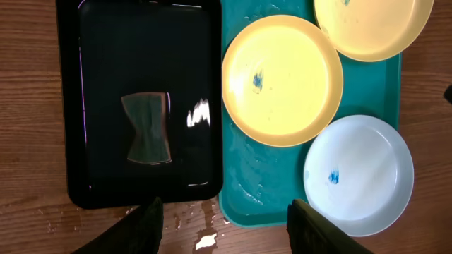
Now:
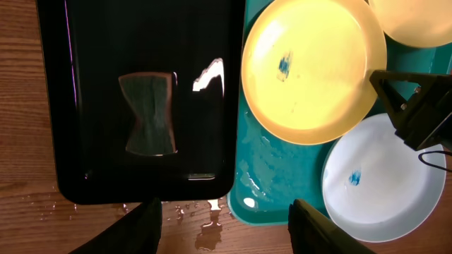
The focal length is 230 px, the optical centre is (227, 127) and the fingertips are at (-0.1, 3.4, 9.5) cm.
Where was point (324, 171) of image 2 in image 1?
[305, 172]
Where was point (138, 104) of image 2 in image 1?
[138, 118]
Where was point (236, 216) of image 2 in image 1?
[230, 220]
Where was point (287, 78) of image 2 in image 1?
[261, 91]
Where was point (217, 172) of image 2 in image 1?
[209, 177]
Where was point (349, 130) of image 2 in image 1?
[321, 131]
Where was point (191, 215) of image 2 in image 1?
[187, 222]
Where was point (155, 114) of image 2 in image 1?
[152, 127]
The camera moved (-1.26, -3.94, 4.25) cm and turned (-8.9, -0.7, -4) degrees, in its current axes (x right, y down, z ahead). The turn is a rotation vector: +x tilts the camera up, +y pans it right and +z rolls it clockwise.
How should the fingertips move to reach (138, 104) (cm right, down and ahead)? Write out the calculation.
In image 1: (138, 118)
Lens distortion: small
Corrected for the turn = (138, 118) rotated by (8.9, 0.7, 4) degrees = (142, 76)
Disparity in y = 76 - 104 = -28 px
Pixels from centre = 76 - 127 = -51 px
Depth = (focal length * move down - pixels from centre * move ahead) / disparity = (230 * (-3.94) - (-51) * 4.25) / (-28) = (-906.2 - (-216.75)) / (-28) = -689.45 / (-28) = 24.6 cm
Right of the camera = (x - centre x) * depth / focal length = (138 - 227) * 24.6 / 230 = -9.5 cm
Down from the camera = (y - centre y) * depth / focal length = (104 - 127) * 24.6 / 230 = -2.5 cm
From the fingertips = (right, down, depth) - fingertips = (-9.5, -2.5, 24.6) - (-0.1, 3.4, 9.5) = (-9.4, -5.9, 15.1) cm
If I closed now, would that point be between the fingertips? no
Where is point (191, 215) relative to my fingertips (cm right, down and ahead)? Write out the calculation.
In image 1: (187, 222)
Lens distortion: small
Corrected for the turn = (187, 222) rotated by (8.9, 0.7, 4) degrees = (187, 180)
Disparity in y = 180 - 215 = -35 px
Pixels from centre = 180 - 127 = 53 px
Depth = (focal length * move down - pixels from centre * move ahead) / disparity = (230 * (-3.94) - 53 * 4.25) / (-35) = (-906.2 - 225.25) / (-35) = -1131.45 / (-35) = 32.3 cm
Right of the camera = (x - centre x) * depth / focal length = (191 - 227) * 32.3 / 230 = -5.1 cm
Down from the camera = (y - centre y) * depth / focal length = (215 - 127) * 32.3 / 230 = 12.4 cm
From the fingertips = (right, down, depth) - fingertips = (-5.1, 12.4, 32.3) - (-0.1, 3.4, 9.5) = (-5.0, 9.0, 22.8) cm
If I closed now, would that point be between the fingertips? no
